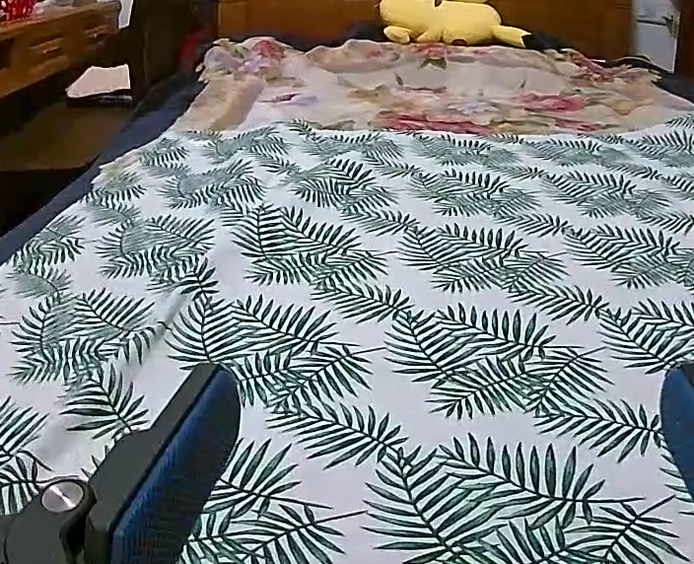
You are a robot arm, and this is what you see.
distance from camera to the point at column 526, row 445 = 16.0 in.
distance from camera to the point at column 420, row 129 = 44.4 in.
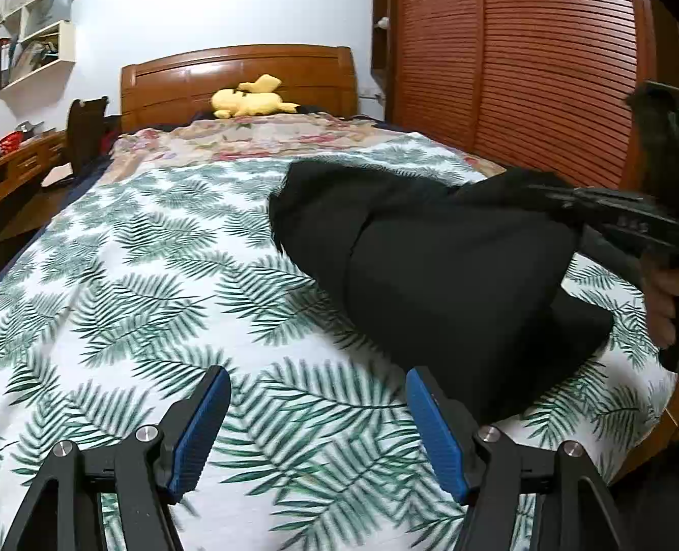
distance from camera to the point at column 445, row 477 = 2.7 in.
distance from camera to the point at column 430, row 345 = 6.8 in.
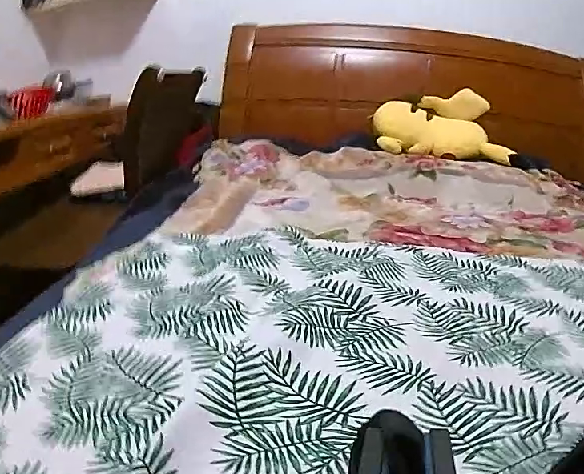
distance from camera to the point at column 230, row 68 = 67.9 in.
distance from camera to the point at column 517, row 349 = 20.3 in.
